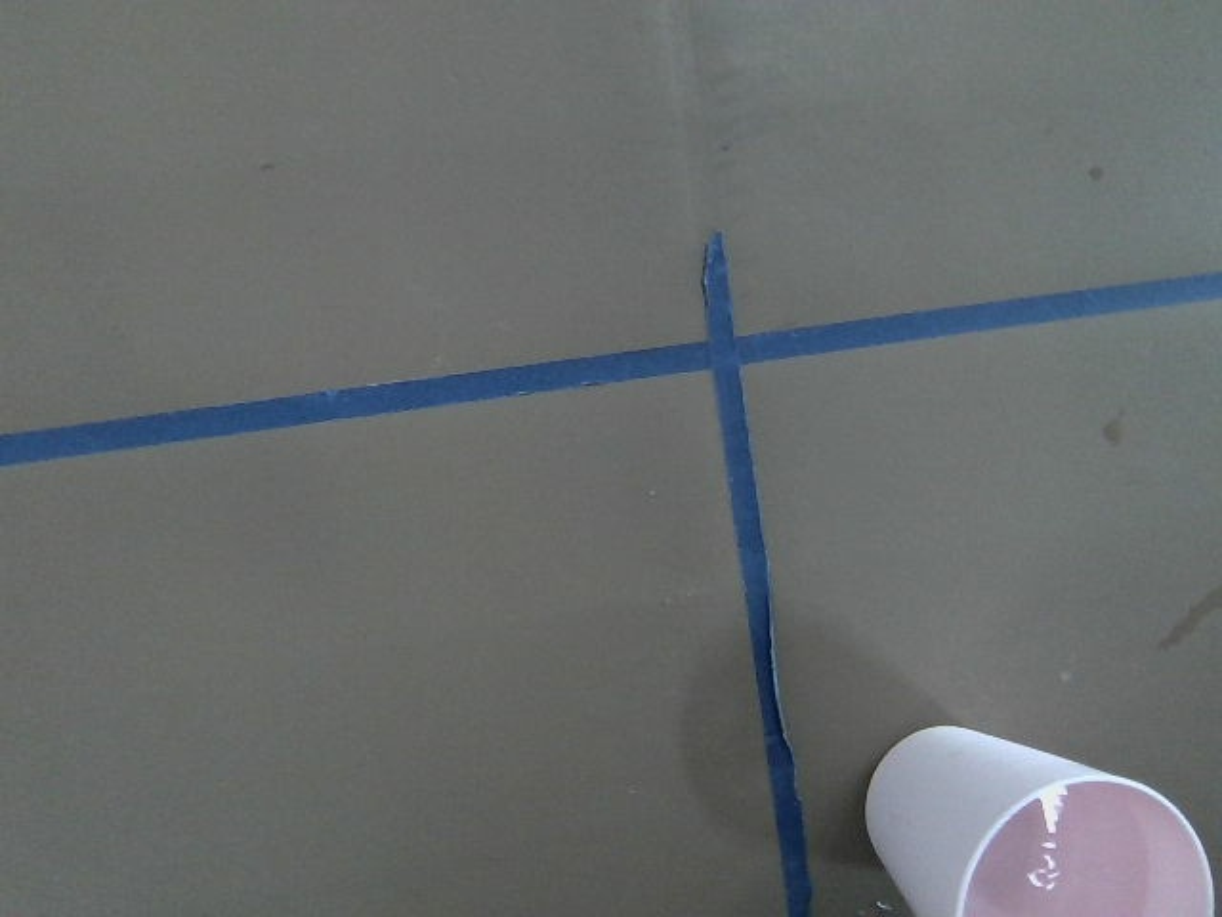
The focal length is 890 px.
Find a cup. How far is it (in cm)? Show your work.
Location: (986, 826)
Edge pixels: (867, 821), (1186, 821)
Size in the image = 1186 − 867 = 319 px
True size ≈ 9.4 cm
Distance from the camera = focal length × true size ÷ size in the image = 890 × 9.4 ÷ 319 = 26.2 cm
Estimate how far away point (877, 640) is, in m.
0.318
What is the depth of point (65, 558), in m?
0.282
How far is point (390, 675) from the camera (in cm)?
29.5
